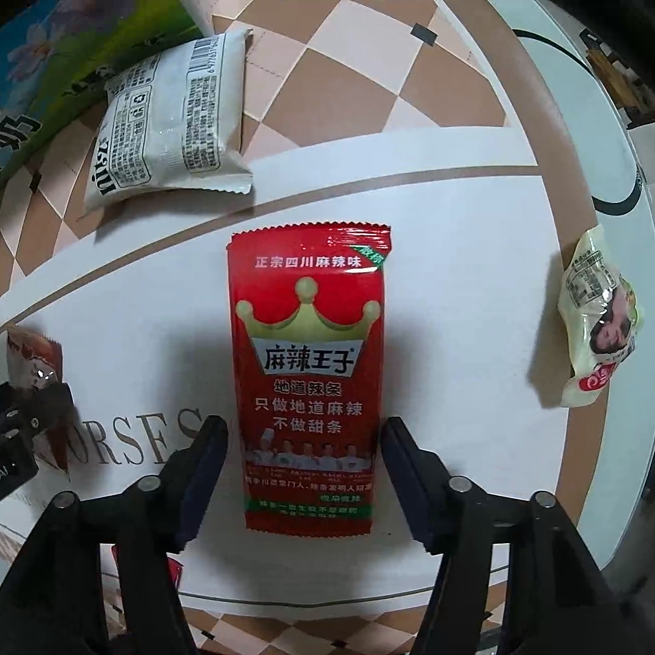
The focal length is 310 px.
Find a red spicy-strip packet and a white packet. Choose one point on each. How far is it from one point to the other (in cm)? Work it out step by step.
Red spicy-strip packet: at (306, 287), depth ~ 10.5 cm
White packet: at (169, 130), depth ~ 9.6 cm
Difference across the image ~ 8.7 cm
Depth difference = 10.5 - 9.6 = 0.9 cm
Straight-line distance = sqrt(difference across the image**2 + depth difference**2) = sqrt(8.7**2 + 0.9**2) = 8.7 cm
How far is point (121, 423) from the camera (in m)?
0.14
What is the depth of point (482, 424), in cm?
11.1
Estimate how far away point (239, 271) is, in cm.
10.8
